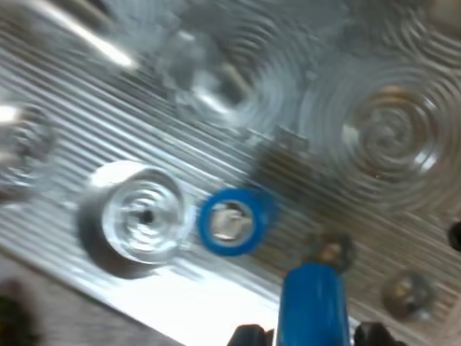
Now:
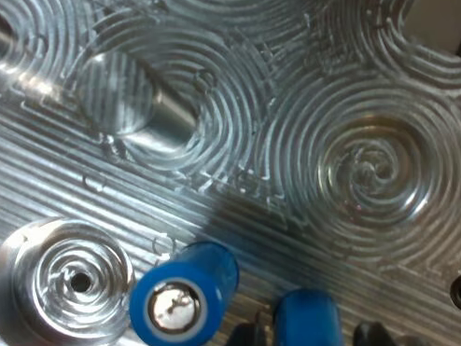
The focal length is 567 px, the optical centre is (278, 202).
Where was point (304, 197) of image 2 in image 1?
[332, 153]
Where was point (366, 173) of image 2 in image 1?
[385, 136]
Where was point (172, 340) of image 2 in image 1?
[224, 245]
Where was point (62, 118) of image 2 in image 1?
[143, 83]
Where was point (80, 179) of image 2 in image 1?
[154, 131]
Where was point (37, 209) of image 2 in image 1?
[119, 152]
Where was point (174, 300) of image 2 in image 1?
[228, 217]
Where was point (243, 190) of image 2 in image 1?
[283, 146]
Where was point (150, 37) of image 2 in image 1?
[216, 19]
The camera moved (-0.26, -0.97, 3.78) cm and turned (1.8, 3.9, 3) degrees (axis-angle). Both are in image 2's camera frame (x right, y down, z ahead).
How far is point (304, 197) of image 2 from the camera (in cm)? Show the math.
Same point in image 1: (332, 153)
Lens distortion: small
Corrected for the turn = (332, 153) rotated by (-1.8, -3.9, -3) degrees = (291, 169)
Disparity in y = 169 − 197 = -28 px
Pixels from centre = 169 − 202 = -33 px
Depth = (focal length × move down − pixels from centre × move ahead) ÷ disparity = (567 × (-0.97) − (-33) × 3.78) ÷ (-28) = (-549.99 − (-124.74)) ÷ (-28) = -425.25 ÷ (-28) = 15.2 cm
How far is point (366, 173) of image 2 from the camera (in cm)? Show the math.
Same point in image 1: (385, 136)
Lens distortion: small
Corrected for the turn = (385, 136) rotated by (-1.8, -3.9, -3) degrees = (342, 150)
Disparity in x = 342 − 366 = -24 px
Pixels from centre = 342 − 278 = 64 px
Depth = (focal length × move right − pixels from centre × move ahead) ÷ disparity = (567 × (-0.26) − 64 × 3.78) ÷ (-24) = (-147.42 − 241.92) ÷ (-24) = -389.34 ÷ (-24) = 16.2 cm
